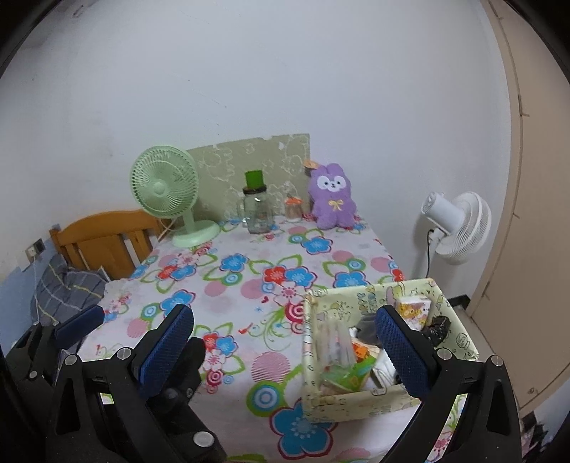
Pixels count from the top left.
- how far away is the spot at pixel (354, 86) from the camera in this shot
Round it.
- 57cm
- how far away is the spot at pixel (288, 156) from the camera in this shot
Round it.
- 70cm
- how far away is the spot at pixel (190, 150) from the camera in this shot
Round it.
- 67cm
- how far away is the spot at pixel (403, 203) from the camera in this shot
Round it.
- 77cm
- how far away is the spot at pixel (311, 111) from the camera in this shot
Round it.
- 62cm
